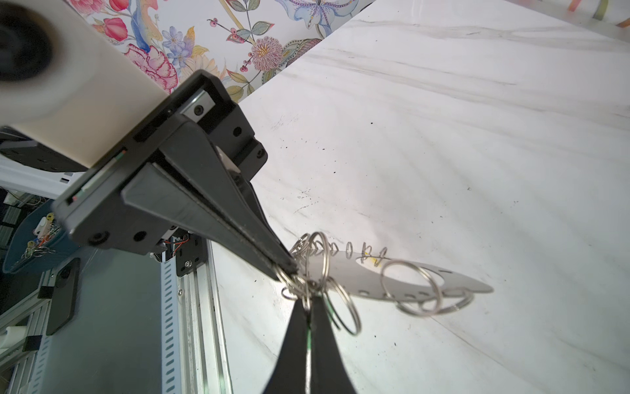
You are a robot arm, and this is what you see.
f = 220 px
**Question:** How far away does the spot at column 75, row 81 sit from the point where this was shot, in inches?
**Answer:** approximately 2.9 inches

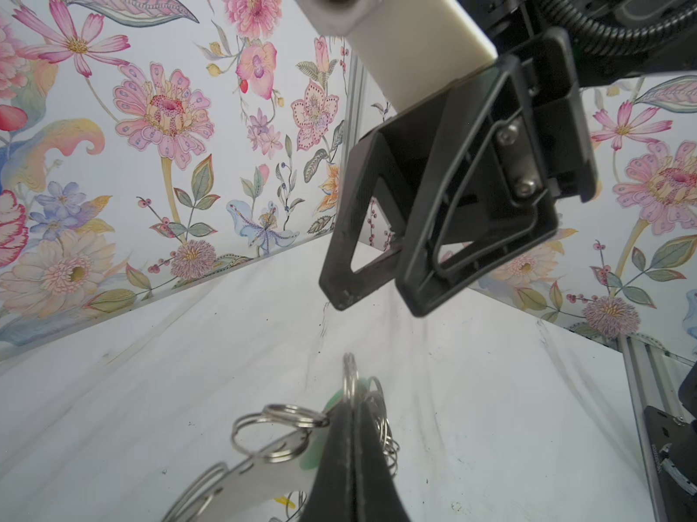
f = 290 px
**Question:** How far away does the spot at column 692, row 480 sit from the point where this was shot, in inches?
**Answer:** approximately 13.0 inches

